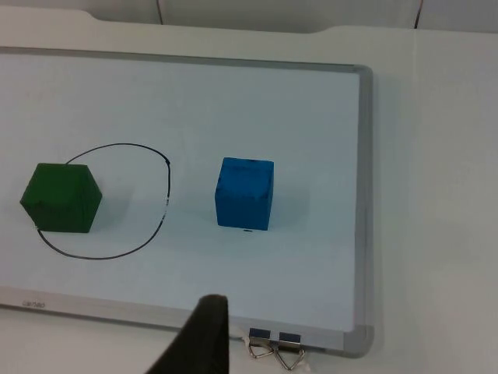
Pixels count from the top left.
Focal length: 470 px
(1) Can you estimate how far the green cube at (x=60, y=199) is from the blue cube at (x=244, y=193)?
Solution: ~0.171 m
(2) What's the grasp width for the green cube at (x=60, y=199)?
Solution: 0.074 m, roughly.
